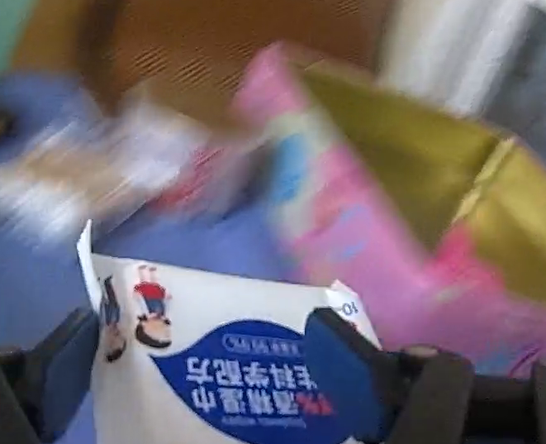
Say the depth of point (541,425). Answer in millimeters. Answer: around 77 mm
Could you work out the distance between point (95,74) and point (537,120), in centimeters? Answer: around 52.8 cm
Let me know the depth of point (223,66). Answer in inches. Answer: around 23.1 in
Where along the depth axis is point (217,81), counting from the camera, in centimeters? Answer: around 59.2 cm
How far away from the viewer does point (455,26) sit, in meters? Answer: around 0.748 m
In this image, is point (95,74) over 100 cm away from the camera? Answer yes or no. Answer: no
